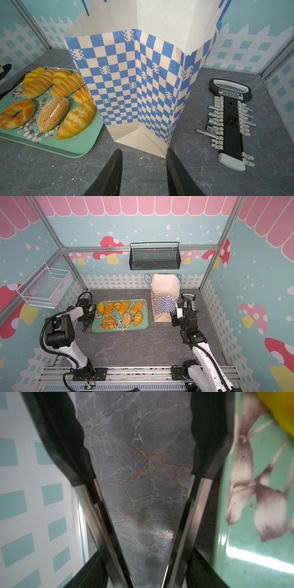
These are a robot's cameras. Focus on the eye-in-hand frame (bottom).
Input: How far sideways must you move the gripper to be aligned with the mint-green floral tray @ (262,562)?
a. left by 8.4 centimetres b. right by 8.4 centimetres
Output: b.
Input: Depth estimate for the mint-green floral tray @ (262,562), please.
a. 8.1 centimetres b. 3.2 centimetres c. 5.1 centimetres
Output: a.
